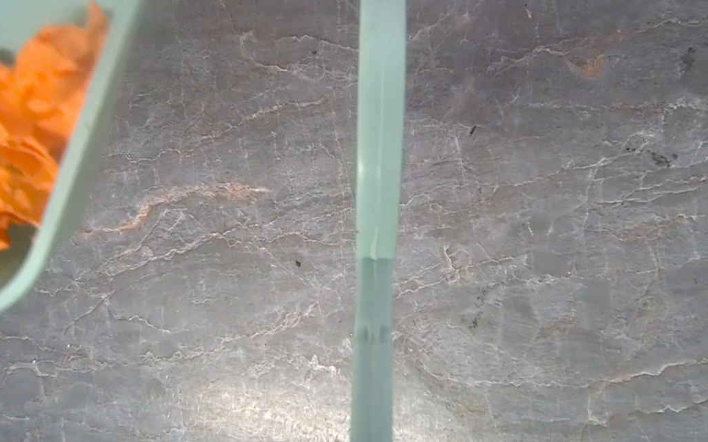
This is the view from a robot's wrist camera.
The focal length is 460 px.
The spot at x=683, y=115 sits 26.3 centimeters from the camera.
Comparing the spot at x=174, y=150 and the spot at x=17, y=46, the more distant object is the spot at x=174, y=150.
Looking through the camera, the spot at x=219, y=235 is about 33.1 centimeters away.
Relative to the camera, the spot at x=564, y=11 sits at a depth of 27.9 centimeters.
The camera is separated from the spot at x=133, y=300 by 34.7 centimeters.
